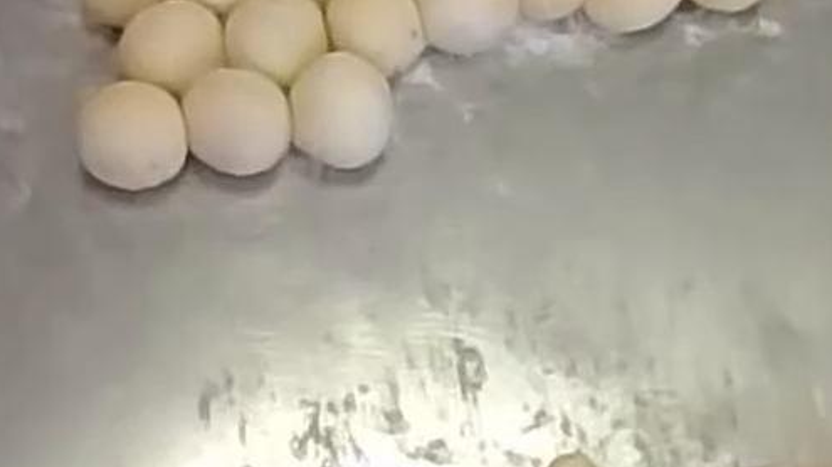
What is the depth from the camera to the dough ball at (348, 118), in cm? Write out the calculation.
Edges: (342, 51), (342, 172)
True size across the line of sight ~ 4.9 cm
Apparent size = 172 - 51 = 121 px
Focal length ~ 1330 px
Depth = focal length * true size / apparent size = 1330 * 4.9 / 121 = 53.9 cm
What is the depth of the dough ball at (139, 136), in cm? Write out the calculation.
Edges: (132, 80), (132, 193)
True size across the line of sight ~ 4.6 cm
Apparent size = 193 - 80 = 113 px
Depth = focal length * true size / apparent size = 1330 * 4.6 / 113 = 54.1 cm
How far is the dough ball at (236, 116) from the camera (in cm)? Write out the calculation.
Edges: (236, 67), (236, 178)
True size across the line of sight ~ 4.5 cm
Apparent size = 178 - 67 = 111 px
Depth = focal length * true size / apparent size = 1330 * 4.5 / 111 = 53.9 cm
